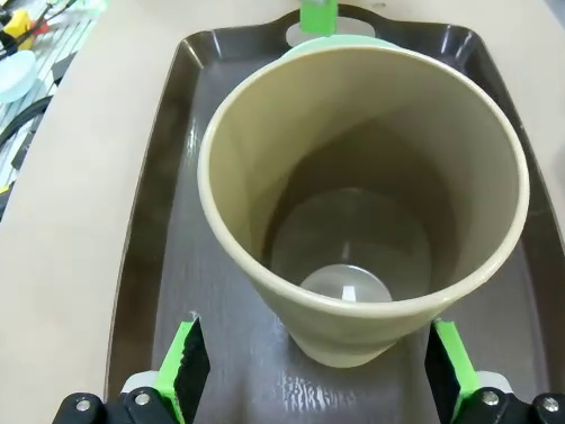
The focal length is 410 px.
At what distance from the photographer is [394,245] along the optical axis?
0.239 m

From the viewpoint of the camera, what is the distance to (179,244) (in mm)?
276

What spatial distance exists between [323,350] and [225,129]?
101mm

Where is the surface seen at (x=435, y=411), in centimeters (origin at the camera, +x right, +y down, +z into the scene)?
(8.6, 11.5, 20.3)

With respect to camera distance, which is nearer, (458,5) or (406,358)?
(406,358)

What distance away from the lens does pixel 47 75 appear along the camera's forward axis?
2.108 ft

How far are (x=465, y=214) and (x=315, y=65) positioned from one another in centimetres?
6.9

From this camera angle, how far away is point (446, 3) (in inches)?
15.75

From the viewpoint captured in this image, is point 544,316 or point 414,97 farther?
point 544,316

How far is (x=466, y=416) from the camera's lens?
0.258 ft

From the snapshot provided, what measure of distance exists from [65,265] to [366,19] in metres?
0.338

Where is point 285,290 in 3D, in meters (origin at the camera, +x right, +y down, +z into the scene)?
(0.001, 0.017, 0.086)

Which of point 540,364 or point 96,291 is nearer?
point 540,364

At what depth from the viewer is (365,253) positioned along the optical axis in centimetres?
24.2

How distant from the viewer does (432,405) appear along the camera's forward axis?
20.5cm

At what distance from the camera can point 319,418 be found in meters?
0.210

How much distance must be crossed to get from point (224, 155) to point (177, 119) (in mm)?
229
